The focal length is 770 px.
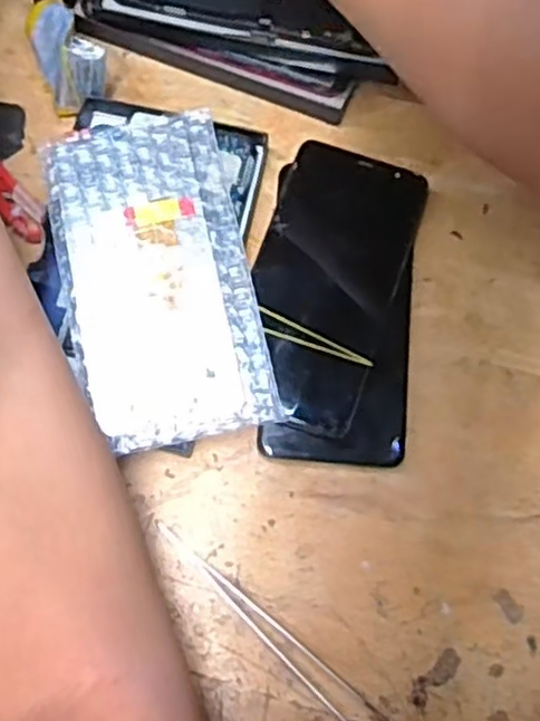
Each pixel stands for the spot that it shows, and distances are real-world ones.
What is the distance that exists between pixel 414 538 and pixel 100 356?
17.5 centimetres

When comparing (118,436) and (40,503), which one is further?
(118,436)

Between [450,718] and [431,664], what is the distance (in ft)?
0.080

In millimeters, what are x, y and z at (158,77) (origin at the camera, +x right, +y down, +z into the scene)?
(-64, -161, 442)

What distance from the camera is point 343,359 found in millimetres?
379

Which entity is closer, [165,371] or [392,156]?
[165,371]

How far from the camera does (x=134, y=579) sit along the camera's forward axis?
0.303 metres

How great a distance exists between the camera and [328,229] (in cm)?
40.1

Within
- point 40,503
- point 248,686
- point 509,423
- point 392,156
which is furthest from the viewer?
point 392,156

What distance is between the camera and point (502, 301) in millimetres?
409

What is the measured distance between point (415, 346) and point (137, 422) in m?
0.149

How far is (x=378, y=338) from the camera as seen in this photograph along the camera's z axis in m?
0.385

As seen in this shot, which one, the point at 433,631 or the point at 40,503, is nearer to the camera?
the point at 40,503

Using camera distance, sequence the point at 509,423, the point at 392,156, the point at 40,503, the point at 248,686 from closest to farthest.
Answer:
the point at 40,503
the point at 248,686
the point at 509,423
the point at 392,156

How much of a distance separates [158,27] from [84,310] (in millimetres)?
177

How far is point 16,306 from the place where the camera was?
1.022ft

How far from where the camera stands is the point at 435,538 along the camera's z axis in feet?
1.218

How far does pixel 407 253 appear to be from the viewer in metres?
0.403

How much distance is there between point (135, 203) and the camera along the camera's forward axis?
0.388 metres

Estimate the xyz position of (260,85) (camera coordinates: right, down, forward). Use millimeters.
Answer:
(-6, -154, 437)

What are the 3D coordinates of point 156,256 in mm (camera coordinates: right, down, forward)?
(-56, -52, 381)

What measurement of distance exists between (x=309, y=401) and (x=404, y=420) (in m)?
0.050

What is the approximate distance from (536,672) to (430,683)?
0.162 feet
